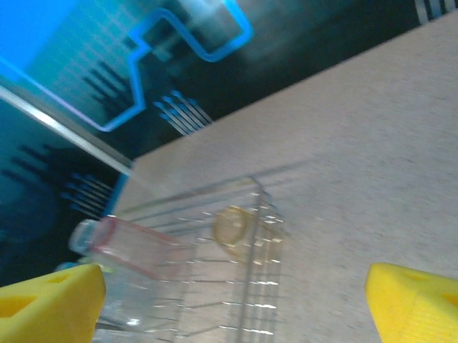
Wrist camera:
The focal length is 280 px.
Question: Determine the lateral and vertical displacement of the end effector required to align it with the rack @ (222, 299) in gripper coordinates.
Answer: 0.6 inches left, 11.7 inches down.

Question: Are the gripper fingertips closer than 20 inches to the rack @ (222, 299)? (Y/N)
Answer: Y.

